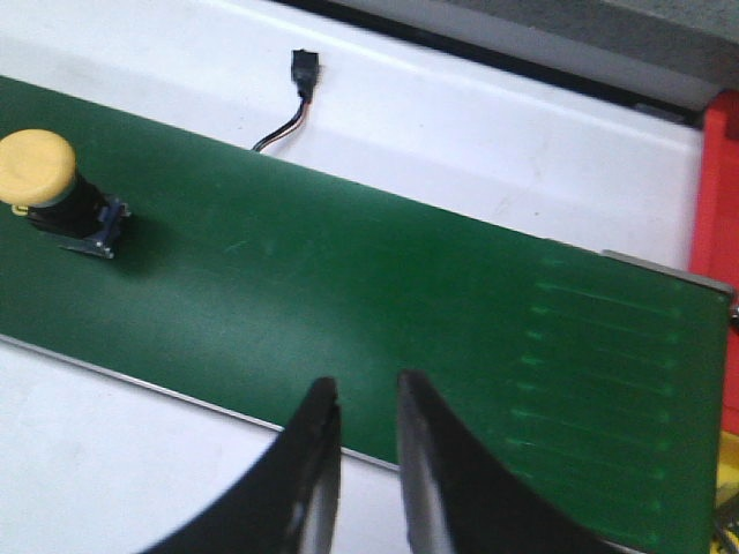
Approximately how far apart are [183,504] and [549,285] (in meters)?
0.247

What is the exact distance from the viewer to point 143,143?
1.107 feet

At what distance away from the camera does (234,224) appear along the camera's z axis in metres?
0.323

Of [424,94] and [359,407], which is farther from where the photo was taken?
[424,94]

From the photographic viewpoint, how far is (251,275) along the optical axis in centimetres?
31.4

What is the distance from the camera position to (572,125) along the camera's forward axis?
44.1cm

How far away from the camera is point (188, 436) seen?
0.348 m

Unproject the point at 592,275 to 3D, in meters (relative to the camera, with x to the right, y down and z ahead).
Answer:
(0.129, 0.007, 0.324)

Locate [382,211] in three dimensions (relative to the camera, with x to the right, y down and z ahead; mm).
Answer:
(10, -30, 331)

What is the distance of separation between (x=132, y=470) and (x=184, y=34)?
0.324 meters

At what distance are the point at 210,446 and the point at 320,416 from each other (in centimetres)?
28.2

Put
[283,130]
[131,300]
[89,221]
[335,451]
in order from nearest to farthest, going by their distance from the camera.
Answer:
[335,451] < [89,221] < [131,300] < [283,130]

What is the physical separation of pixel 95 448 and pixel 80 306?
0.320ft

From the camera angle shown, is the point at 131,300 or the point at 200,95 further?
the point at 200,95

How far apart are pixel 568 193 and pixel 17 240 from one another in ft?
1.171

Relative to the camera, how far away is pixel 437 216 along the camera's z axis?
0.332 m

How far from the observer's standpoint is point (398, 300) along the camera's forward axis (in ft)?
1.029

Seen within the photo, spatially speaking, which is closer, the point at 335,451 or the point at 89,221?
the point at 335,451

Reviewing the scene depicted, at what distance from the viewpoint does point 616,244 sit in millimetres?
405

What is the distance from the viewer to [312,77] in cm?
43.4

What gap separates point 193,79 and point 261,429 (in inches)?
10.51

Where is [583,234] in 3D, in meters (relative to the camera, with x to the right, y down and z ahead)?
(0.155, -0.021, 0.407)

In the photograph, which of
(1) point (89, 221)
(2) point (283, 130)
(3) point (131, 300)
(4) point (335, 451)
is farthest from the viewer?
(2) point (283, 130)
